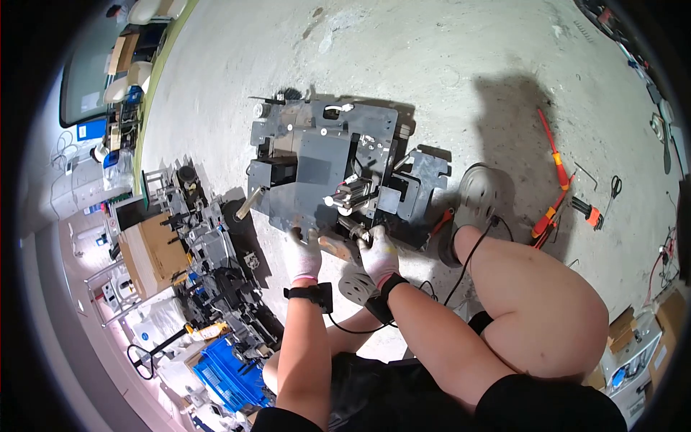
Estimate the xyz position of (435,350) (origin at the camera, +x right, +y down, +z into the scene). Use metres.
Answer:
(0.116, 0.183, 0.286)

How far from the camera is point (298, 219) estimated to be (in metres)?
0.655

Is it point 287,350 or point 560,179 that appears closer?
point 287,350

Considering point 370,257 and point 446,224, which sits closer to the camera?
point 370,257

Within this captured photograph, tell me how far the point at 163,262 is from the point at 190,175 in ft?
2.764

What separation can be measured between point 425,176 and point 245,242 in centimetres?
96.6

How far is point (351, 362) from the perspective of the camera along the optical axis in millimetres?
488

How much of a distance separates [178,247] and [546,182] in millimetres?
2323

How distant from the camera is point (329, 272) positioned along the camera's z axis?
90.5cm

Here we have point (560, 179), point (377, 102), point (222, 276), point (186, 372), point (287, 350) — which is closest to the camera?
point (287, 350)

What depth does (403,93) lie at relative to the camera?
1.842 ft

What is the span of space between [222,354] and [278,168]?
1.499 meters

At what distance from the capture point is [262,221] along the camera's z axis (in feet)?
3.252

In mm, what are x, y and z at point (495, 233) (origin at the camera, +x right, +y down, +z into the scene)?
(425, 10, 595)

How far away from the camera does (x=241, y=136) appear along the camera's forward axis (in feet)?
2.922

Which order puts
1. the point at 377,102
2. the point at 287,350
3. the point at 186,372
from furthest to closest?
the point at 186,372
the point at 377,102
the point at 287,350

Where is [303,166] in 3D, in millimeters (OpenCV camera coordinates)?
(-157, -180, 596)

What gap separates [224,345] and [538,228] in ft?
5.987

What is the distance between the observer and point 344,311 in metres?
0.939

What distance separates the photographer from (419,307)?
360 millimetres

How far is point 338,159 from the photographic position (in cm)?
54.4

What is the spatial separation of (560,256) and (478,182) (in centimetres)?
40.6

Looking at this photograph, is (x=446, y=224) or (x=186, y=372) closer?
(x=446, y=224)
